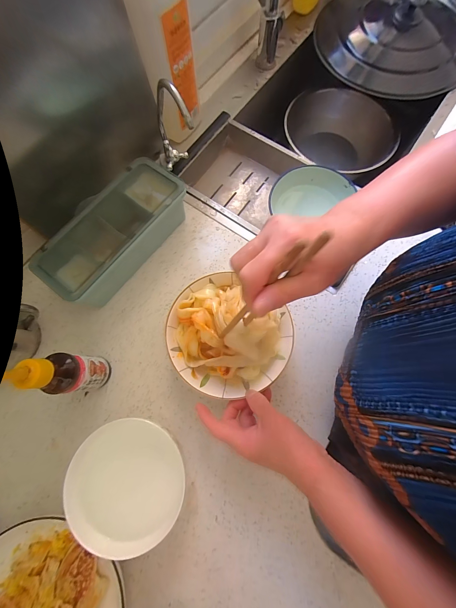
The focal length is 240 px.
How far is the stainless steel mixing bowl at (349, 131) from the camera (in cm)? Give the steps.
Edges: (284, 133), (400, 133)
True size ≈ 31.7 cm
Size in the image = 400 − 284 = 116 px
Depth = focal length × true size ÷ size in the image = 240 × 31.7 ÷ 116 = 65.6 cm
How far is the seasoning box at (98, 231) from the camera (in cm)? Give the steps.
Edges: (174, 175), (56, 293)
True size ≈ 27.6 cm
Size in the image = √((174 − 56)² + (293 − 175)²) = 167 px
Depth = focal length × true size ÷ size in the image = 240 × 27.6 ÷ 167 = 39.7 cm
